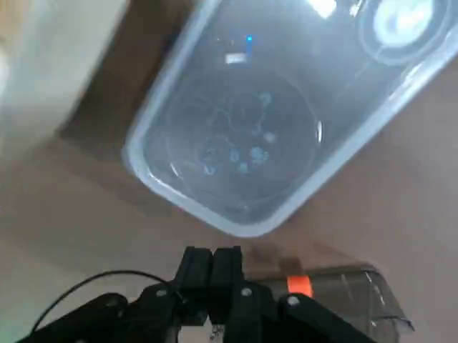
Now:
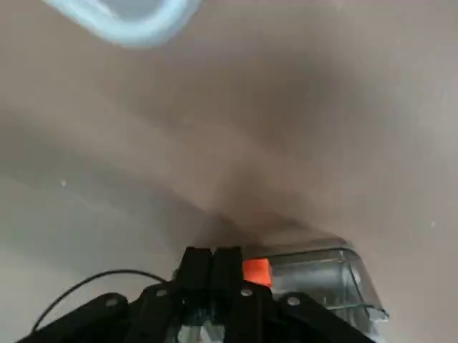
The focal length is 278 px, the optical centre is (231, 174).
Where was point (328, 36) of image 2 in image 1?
[358, 233]
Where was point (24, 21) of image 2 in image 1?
[179, 220]
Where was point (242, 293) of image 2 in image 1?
on the gripper
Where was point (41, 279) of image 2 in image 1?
out of view
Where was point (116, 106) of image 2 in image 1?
hidden
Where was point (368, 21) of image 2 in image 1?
[382, 228]
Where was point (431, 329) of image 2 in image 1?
out of view
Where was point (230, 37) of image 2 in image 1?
[300, 232]
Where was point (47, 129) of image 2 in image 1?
[173, 268]
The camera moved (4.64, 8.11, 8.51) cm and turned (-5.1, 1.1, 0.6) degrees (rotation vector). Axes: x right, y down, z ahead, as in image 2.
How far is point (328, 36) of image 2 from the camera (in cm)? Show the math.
Match in image 1: (358, 233)
Lens distortion: small
Without the rotation = (358, 233) rotated by (5.1, -1.1, -0.6) degrees = (350, 206)
Parallax in y = 206 - 36 = 170 px
Pixels from centre = 206 - 174 = 32 px
Depth = (focal length · move down - pixels from centre · move ahead) / parallax = (278 · 8.11 - 32 · 8.51) / 170 = (2254.58 - 272.32) / 170 = 1982.26 / 170 = 11.7 cm
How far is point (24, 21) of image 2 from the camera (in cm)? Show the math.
Match in image 1: (179, 220)
Lens distortion: small
Without the rotation = (179, 220) rotated by (5.1, -1.1, -0.6) degrees = (174, 196)
Parallax in y = 196 - 21 = 175 px
Pixels from centre = 196 - 174 = 22 px
Depth = (focal length · move down - pixels from centre · move ahead) / parallax = (278 · 8.11 - 22 · 8.51) / 175 = (2254.58 - 187.22) / 175 = 2067.36 / 175 = 11.8 cm
